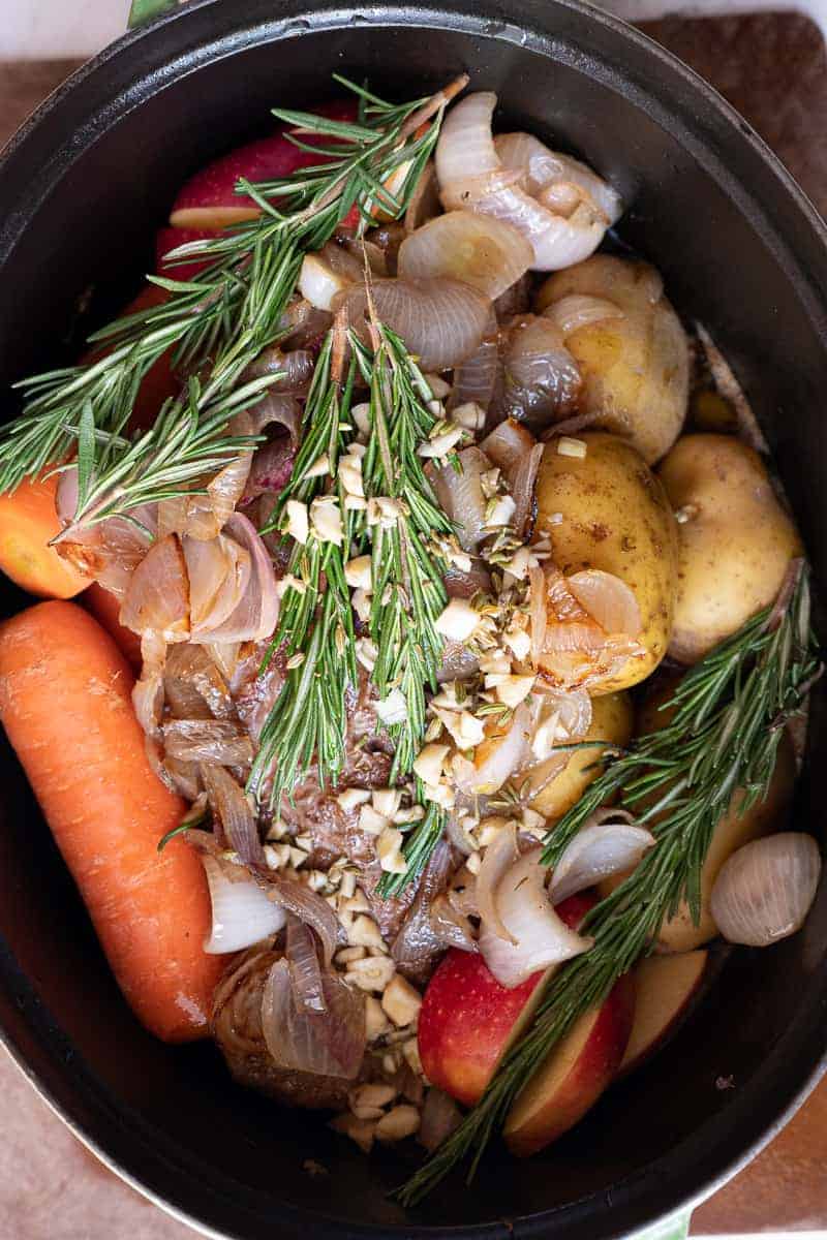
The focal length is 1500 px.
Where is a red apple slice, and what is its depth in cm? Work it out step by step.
Position in the image: (478, 1015)
Edges: (430, 1079), (582, 893)
Apparent size = √((582 - 430)² + (1079 - 893)²) = 240 px
Actual size ≈ 6.4 cm
Distance = focal length · actual size / apparent size = 1500 · 6.4 / 240 = 40.0 cm
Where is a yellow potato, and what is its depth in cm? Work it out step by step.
Position in the image: (722, 835)
Edges: (687, 949), (784, 736)
Apparent size = √((784 - 687)² + (949 - 736)²) = 234 px
Actual size ≈ 6.5 cm
Distance = focal length · actual size / apparent size = 1500 · 6.5 / 234 = 41.7 cm
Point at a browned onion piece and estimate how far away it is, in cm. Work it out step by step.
Position in the image: (424, 316)
Edges: (337, 296), (483, 331)
Apparent size = √((483 - 337)² + (331 - 296)²) = 150 px
Actual size ≈ 3.7 cm
Distance = focal length · actual size / apparent size = 1500 · 3.7 / 150 = 37.0 cm
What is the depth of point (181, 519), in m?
0.370
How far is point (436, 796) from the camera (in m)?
0.390
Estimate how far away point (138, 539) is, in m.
0.381
